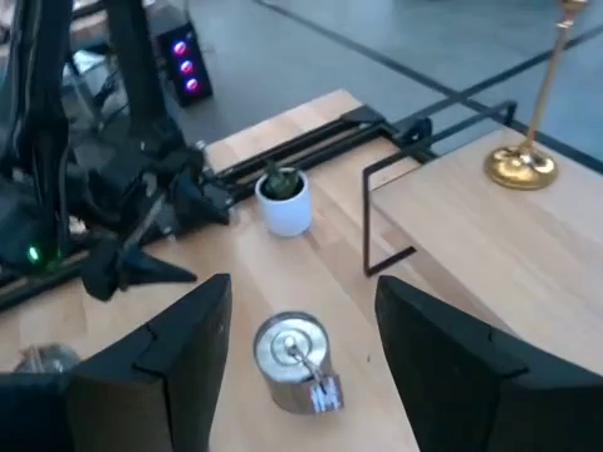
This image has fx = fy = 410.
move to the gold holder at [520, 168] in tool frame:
0.24 m right / 0.04 m down / 0.31 m forward
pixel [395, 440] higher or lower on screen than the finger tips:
lower
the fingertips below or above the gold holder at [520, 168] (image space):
below
